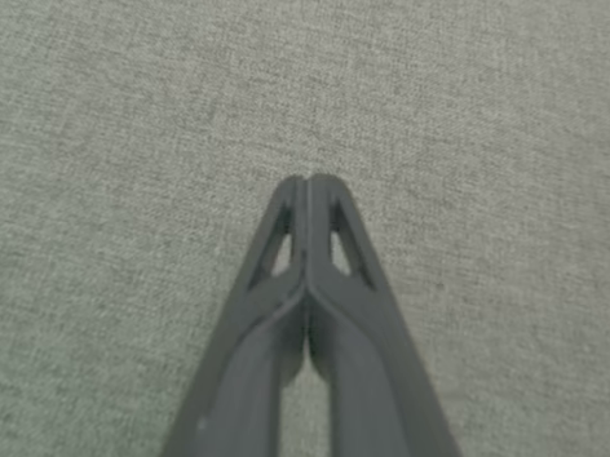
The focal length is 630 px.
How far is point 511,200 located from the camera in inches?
6.47

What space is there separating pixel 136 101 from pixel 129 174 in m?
0.022

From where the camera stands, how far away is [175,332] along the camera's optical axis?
0.134m

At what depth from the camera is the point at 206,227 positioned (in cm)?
14.5

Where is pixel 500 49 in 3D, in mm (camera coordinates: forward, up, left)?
(191, 56, -61)

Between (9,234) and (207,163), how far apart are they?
0.047m

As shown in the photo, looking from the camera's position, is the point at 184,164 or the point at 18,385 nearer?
the point at 18,385

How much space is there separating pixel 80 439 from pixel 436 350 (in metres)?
0.076

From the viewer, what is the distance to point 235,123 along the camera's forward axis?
16.0 cm

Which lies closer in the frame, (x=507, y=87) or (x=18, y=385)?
(x=18, y=385)

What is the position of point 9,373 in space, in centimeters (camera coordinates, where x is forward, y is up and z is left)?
(12.5, -2.9, 5.8)

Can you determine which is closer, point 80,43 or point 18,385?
point 18,385

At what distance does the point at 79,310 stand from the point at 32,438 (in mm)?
26

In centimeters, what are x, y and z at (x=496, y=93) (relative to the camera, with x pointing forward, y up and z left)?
(18.2, 4.0, -5.7)

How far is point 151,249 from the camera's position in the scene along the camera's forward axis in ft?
0.462

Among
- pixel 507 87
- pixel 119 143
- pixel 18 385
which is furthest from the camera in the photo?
pixel 507 87

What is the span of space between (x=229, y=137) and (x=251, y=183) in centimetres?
1.4

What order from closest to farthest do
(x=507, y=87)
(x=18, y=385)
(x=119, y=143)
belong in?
(x=18, y=385) → (x=119, y=143) → (x=507, y=87)

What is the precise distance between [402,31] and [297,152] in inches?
2.31

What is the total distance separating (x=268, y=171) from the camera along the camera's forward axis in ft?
0.510

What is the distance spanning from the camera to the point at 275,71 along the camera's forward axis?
17.0 centimetres

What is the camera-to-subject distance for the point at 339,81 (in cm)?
17.2

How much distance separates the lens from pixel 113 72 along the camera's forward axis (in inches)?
6.32
